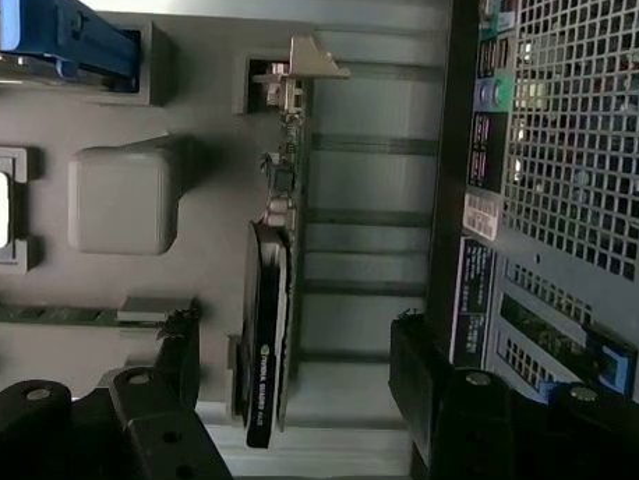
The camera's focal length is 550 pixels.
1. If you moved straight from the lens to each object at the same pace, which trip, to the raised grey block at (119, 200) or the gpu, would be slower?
the gpu
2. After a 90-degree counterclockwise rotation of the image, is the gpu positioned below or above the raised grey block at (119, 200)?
above
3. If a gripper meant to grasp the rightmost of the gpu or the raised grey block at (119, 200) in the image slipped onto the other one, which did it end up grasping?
the raised grey block
